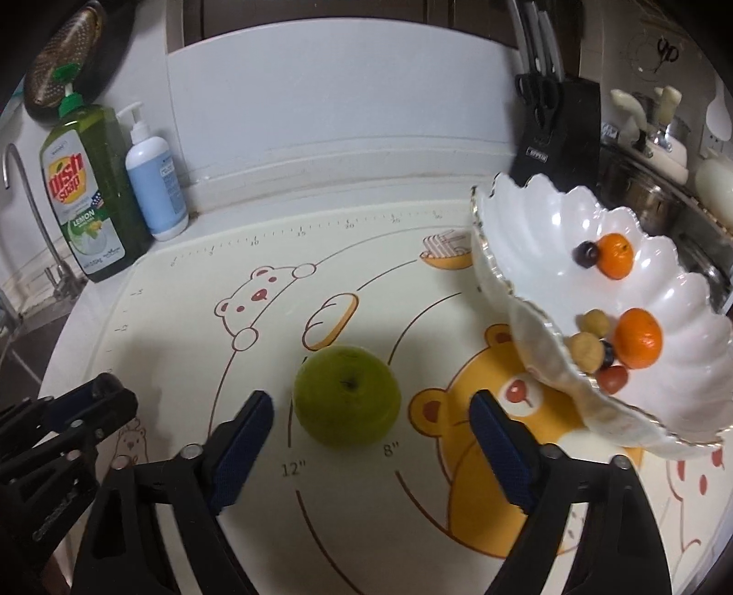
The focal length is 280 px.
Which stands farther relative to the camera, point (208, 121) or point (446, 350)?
point (208, 121)

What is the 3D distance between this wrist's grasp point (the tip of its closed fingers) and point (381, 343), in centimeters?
5.2

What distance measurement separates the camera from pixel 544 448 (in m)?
0.069

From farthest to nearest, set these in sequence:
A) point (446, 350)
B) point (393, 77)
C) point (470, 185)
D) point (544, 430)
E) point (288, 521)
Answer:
1. point (470, 185)
2. point (393, 77)
3. point (446, 350)
4. point (544, 430)
5. point (288, 521)

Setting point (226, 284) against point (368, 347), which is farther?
point (226, 284)

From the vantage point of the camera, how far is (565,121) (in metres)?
0.253

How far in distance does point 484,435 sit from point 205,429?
0.478ft

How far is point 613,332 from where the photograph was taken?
16.3 centimetres

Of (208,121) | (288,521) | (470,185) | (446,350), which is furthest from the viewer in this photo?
(470,185)

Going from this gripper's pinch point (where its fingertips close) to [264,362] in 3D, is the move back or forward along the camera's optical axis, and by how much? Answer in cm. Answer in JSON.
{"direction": "forward", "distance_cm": 3.8}

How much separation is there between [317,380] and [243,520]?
0.085 m

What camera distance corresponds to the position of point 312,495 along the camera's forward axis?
113 millimetres

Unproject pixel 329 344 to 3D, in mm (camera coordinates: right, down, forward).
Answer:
(-26, 19, 177)

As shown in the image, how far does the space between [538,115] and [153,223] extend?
551mm

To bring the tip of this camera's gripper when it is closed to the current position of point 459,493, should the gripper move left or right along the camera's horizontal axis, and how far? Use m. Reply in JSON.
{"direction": "right", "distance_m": 0.042}

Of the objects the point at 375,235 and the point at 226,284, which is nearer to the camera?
the point at 226,284

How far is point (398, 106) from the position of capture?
31.7 cm

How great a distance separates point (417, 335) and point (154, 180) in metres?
0.331

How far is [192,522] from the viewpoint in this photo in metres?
0.042

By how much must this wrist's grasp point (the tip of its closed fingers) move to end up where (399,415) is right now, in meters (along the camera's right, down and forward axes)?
(0.014, 0.017, 0.015)

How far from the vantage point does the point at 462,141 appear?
37.4 centimetres

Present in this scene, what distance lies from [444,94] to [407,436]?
435mm

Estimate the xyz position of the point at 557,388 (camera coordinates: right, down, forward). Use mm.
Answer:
(91, 36, 113)

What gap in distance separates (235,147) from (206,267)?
0.615 feet

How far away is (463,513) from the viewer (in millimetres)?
105

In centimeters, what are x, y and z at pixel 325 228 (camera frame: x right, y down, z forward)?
(-4.6, -8.8, 27.6)

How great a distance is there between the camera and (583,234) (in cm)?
22.9
